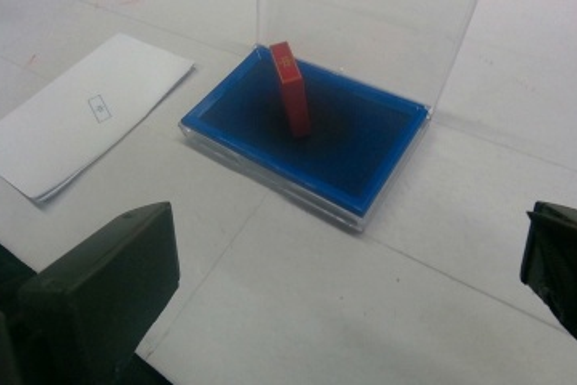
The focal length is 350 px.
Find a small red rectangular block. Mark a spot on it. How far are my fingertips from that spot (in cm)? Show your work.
Where the fingertips would meet: pixel (344, 212), depth ≈ 11.2 cm
Small red rectangular block: pixel (292, 87), depth ≈ 17.6 cm
Forward = object depth - fingertip depth = 17.6 - 11.2 = 6.4 cm
Right of the fingertips ≈ -2.1 cm
Down from the fingertips ≈ -5.9 cm
Straight-line distance = sqrt(forward^2 + right^2 + down^2) = sqrt(6.4^2 + (-2.1)^2 + (-5.9)^2) = 9.0 cm
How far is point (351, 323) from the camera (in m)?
0.166
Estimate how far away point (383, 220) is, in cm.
19.1
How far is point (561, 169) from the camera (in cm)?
19.9
